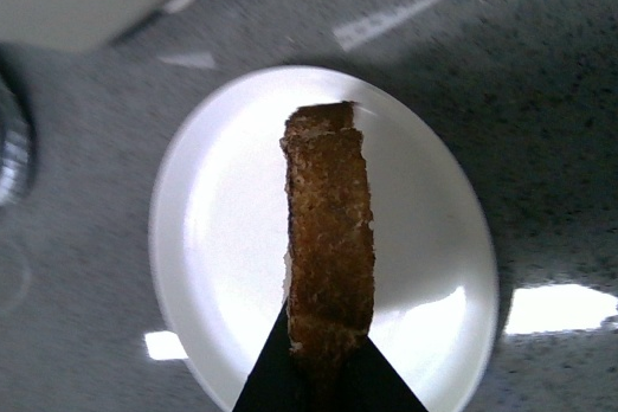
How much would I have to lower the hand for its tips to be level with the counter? Roughly 11.3 cm
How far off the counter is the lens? Roughly 19.5 cm
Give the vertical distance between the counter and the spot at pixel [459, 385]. Roughly 1.6 cm
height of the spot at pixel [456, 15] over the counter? Roughly 0.0 cm
